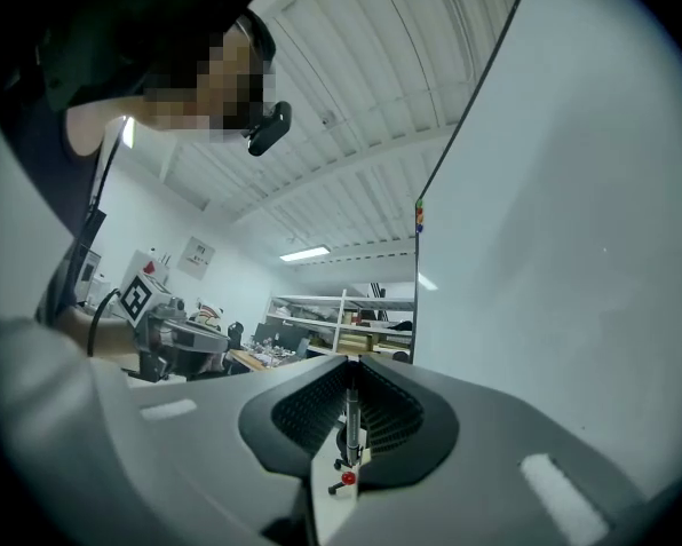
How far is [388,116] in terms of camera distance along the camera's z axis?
1.107 m

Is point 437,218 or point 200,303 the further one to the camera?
point 200,303

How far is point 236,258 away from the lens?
9.712ft

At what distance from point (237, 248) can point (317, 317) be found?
2.473 meters

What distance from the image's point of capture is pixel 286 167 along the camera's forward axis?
1.828 metres

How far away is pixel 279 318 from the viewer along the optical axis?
3494 millimetres

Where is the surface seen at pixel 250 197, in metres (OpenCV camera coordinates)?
(-1.422, -1.162, 2.416)

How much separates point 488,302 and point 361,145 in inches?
69.17

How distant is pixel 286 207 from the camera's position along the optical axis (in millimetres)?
2514

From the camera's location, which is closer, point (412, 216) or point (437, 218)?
point (437, 218)

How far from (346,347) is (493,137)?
243.0cm

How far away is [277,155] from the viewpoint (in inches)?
65.93

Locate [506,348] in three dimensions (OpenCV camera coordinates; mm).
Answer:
(195, 92, 145)

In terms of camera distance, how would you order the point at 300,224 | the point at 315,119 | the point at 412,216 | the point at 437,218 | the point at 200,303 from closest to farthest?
the point at 437,218 → the point at 315,119 → the point at 200,303 → the point at 412,216 → the point at 300,224

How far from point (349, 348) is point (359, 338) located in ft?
0.661

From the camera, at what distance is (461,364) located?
0.713ft

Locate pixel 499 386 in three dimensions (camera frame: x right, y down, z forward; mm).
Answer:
(186, 137, 136)

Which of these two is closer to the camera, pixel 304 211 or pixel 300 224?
pixel 304 211

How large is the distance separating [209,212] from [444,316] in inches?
139.99

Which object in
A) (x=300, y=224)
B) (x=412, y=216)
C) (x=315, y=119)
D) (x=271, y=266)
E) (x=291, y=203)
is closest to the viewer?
(x=315, y=119)

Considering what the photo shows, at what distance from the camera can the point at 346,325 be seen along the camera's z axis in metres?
2.368

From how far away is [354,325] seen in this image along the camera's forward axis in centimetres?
240.9

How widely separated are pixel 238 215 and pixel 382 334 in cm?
315.5
